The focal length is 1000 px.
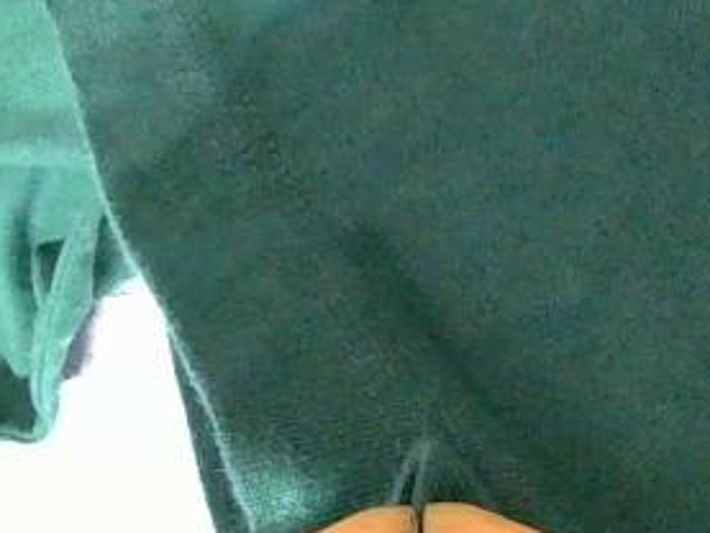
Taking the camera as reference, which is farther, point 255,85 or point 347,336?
point 255,85

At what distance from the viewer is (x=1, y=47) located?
23.9cm

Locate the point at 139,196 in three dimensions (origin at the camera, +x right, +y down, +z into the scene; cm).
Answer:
(-2.9, -1.0, 13.7)

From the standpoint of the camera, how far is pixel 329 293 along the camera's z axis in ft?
0.41

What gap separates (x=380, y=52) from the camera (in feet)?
0.47

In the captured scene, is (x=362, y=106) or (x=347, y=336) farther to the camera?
(x=362, y=106)

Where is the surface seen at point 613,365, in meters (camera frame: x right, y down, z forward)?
(0.032, 0.012, 0.122)

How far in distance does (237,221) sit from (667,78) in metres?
0.06

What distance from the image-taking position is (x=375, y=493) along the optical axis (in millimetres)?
106

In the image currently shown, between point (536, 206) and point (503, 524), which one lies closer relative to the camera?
point (503, 524)

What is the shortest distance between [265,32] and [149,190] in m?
0.03

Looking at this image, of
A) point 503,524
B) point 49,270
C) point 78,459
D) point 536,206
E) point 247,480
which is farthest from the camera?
point 78,459

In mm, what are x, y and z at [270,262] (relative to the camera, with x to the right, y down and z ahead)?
(-11, -1, 130)

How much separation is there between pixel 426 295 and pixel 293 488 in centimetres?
3.3

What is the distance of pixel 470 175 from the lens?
0.14 m

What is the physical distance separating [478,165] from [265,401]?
4.5 cm

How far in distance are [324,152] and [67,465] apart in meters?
0.24

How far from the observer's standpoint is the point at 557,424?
119 mm

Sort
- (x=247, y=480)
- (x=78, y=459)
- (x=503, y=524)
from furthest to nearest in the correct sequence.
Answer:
1. (x=78, y=459)
2. (x=247, y=480)
3. (x=503, y=524)

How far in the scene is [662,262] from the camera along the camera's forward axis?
4.94 inches

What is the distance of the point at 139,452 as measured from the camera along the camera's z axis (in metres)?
0.32

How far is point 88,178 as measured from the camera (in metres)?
0.26

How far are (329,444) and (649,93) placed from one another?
0.06m
